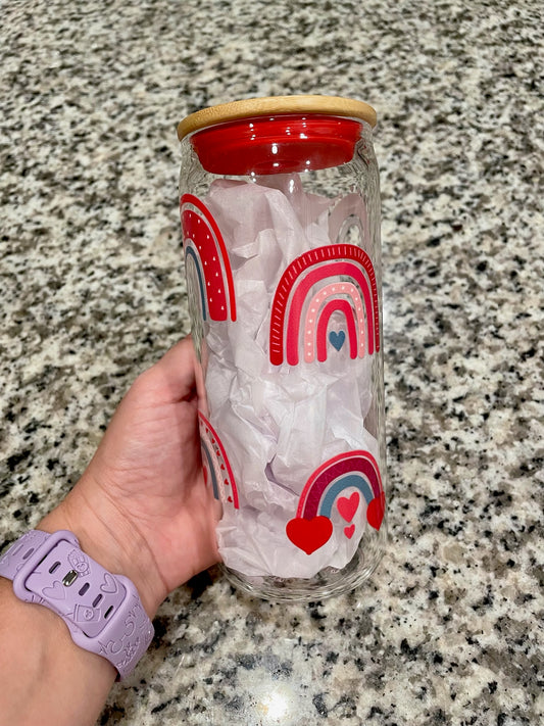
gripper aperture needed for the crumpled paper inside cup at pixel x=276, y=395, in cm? 5.4 cm
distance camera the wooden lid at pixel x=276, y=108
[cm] 29.3 cm
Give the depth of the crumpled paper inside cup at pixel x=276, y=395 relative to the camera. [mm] 313 mm
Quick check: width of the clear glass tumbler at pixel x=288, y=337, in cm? 6.2 cm
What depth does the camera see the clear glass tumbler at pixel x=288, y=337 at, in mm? 309 mm
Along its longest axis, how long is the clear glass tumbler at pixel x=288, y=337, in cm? 16.7 cm
